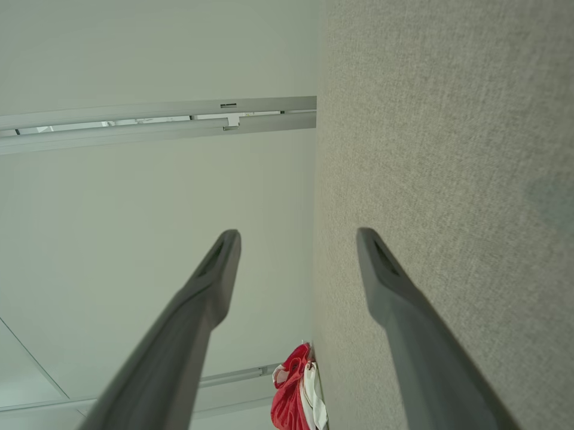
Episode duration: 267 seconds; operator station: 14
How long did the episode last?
267 seconds
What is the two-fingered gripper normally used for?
grasping and holding objects
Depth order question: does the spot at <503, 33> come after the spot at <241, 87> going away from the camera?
No.
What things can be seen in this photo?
gripper fingers, red and white cloth, grey textured surface, pale panels, metal rails
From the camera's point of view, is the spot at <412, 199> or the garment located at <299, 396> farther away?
garment located at <299, 396>
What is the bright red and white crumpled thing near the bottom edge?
It is a bunched-up piece of red and white fabric.
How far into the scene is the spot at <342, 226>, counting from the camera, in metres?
0.307
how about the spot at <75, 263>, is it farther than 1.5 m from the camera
No.
